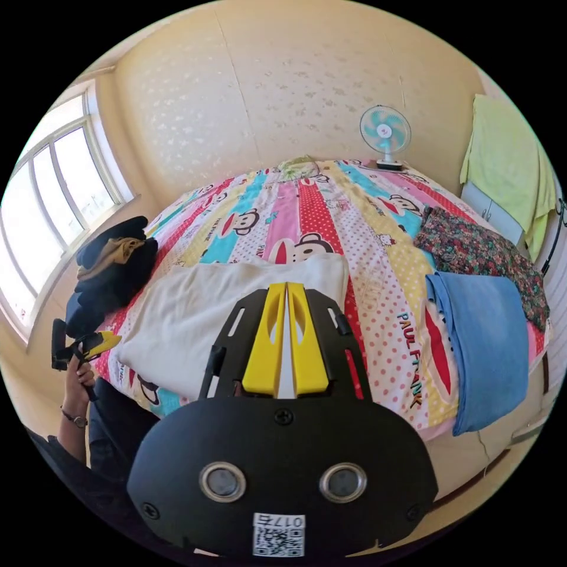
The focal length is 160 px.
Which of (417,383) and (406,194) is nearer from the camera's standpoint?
(417,383)

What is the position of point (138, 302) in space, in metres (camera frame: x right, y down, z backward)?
(-0.495, 0.043, -0.438)

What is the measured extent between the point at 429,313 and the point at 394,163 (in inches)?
51.94

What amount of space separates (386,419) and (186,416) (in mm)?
69

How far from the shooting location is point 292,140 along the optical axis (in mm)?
1086

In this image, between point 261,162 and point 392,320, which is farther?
point 261,162

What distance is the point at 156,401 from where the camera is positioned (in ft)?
0.79

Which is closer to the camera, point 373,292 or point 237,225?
point 373,292

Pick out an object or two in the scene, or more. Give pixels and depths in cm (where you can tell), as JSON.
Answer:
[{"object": "floral cloth", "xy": [478, 251]}, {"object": "bed", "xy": [378, 248], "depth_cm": 39.5}, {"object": "beige long sleeve", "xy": [230, 307]}, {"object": "small fan", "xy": [385, 133]}, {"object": "folded blue cloth", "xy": [484, 348]}]

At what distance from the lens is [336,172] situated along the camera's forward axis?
3.078 ft

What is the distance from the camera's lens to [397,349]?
227mm

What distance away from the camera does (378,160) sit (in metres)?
0.97

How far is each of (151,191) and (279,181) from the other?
1.65m

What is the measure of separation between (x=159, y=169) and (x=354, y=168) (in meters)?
2.00

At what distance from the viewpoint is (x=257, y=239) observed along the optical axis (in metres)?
0.54

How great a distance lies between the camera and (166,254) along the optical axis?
2.035 ft

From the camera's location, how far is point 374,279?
13.39 inches

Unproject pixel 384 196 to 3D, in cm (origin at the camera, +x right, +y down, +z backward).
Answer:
(45.7, -42.3, -59.5)
